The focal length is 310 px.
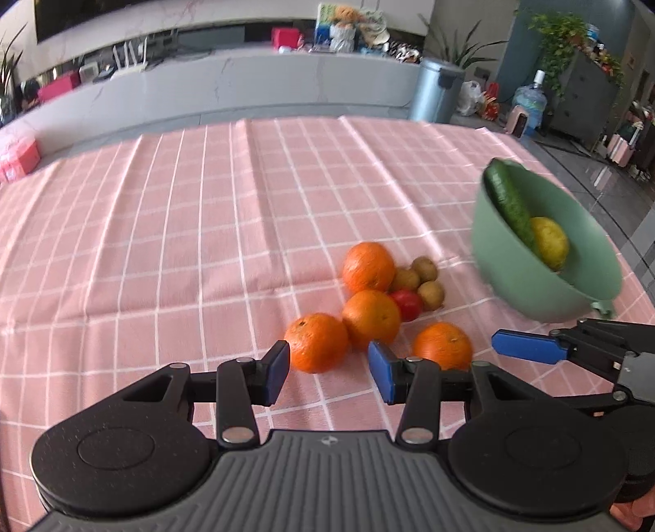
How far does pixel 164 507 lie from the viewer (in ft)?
0.122

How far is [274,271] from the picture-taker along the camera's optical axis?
259 mm

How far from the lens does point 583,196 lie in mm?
1444

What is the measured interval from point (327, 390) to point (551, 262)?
26.3 centimetres

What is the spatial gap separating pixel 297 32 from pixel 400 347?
66.99 inches

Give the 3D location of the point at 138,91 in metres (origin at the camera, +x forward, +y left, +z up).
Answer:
(1.071, 0.931, 0.905)

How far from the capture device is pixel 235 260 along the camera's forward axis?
263 mm

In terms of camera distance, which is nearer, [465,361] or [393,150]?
[465,361]

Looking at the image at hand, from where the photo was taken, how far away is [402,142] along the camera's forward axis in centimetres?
45.3

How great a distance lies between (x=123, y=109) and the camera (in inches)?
43.41

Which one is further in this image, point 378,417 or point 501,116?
point 501,116

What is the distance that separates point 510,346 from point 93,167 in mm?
549

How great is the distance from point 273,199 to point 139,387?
0.898 feet

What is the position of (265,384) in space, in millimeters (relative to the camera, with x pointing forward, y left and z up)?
(97, 21, -36)

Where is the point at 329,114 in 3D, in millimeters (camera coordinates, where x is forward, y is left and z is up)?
(1432, -2, 840)

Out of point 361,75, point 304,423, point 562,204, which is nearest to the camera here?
point 304,423

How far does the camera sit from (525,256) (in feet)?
0.671

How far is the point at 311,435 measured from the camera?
0.202 feet

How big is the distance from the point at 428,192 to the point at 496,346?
238 millimetres

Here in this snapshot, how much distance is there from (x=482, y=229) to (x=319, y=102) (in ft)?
5.086

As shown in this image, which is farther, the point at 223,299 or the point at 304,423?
the point at 223,299

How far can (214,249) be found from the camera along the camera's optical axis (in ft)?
0.878

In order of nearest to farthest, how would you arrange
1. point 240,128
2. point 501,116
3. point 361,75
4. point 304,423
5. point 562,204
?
point 304,423
point 562,204
point 240,128
point 361,75
point 501,116
